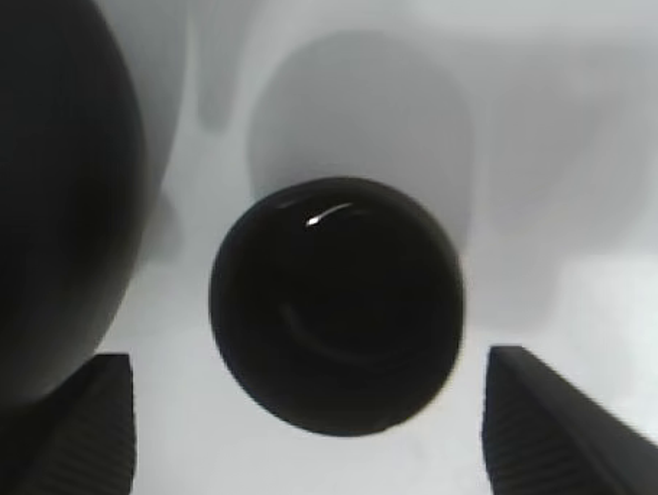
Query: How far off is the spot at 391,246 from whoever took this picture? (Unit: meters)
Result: 0.151 m.
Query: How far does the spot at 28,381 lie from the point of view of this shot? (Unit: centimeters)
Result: 13.4 cm.
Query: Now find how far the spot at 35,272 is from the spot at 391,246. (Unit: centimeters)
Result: 7.0 cm.
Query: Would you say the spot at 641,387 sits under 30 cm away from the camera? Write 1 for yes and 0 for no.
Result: 1
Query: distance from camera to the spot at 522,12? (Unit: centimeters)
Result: 14.5 cm.
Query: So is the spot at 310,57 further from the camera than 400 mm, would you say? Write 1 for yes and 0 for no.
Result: 0
